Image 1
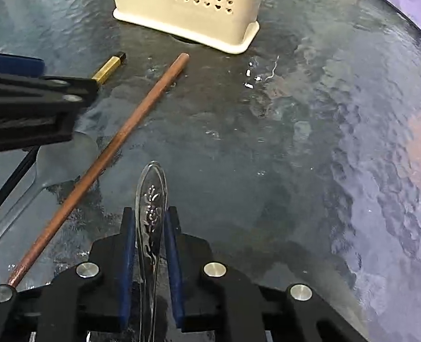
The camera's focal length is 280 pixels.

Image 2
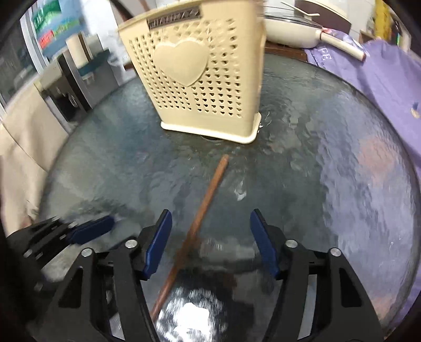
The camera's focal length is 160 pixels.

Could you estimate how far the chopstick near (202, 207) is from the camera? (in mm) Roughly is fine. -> 149 millimetres
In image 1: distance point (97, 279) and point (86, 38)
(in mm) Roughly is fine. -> 221 millimetres
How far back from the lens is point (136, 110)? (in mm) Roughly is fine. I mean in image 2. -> 271 millimetres
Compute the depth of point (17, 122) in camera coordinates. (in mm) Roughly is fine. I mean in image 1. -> 80 millimetres
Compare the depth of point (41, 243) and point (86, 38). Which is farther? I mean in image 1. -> Point (86, 38)
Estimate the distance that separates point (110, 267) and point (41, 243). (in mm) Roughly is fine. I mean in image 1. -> 77 millimetres
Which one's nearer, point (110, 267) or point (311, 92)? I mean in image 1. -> Point (110, 267)
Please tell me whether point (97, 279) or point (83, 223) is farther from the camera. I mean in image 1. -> Point (83, 223)
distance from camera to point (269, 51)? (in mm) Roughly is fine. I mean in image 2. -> 421 millimetres
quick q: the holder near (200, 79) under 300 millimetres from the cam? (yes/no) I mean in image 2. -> Yes
